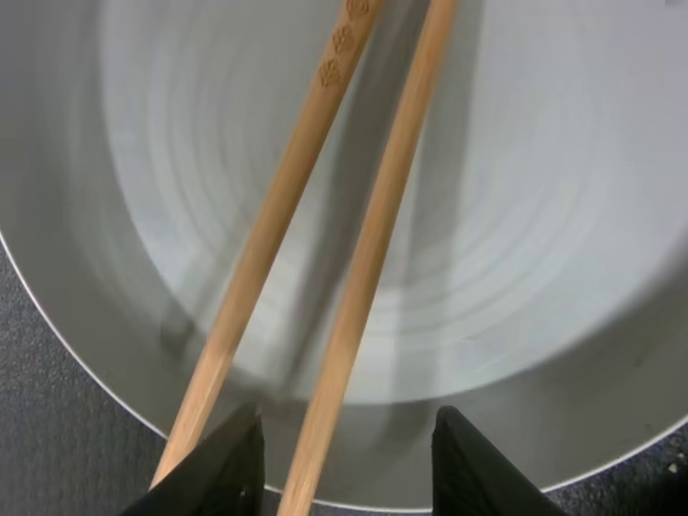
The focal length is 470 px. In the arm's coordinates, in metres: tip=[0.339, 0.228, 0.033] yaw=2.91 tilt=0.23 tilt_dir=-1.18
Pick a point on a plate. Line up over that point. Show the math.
Plate: at (591, 287)
Going straight down, the gripper lands at: (350, 382)
Error right in the picture ≈ 0.058 m
Error up in the picture ≈ 0.022 m
Picture right, in the arm's axes = (cos(yaw), sin(yaw)) = (cos(2.91), sin(2.91)) = (-0.973, 0.230)
Picture up, in the arm's axes = (-sin(yaw), cos(yaw)) = (-0.230, -0.973)
Move = error right · picture right + error up · picture up = 0.058 · (-0.973, 0.230) + 0.022 · (-0.230, -0.973) = (-0.061, -0.008) m
Goal = tip + move = (0.339, 0.228) + (-0.061, -0.008) = (0.278, 0.220) m
Length of the move = √((-0.061)² + (-0.008)²) = 0.062 m
Lined up before the move (within 0.02 m)? 0.062 ≥ 0.02, so no
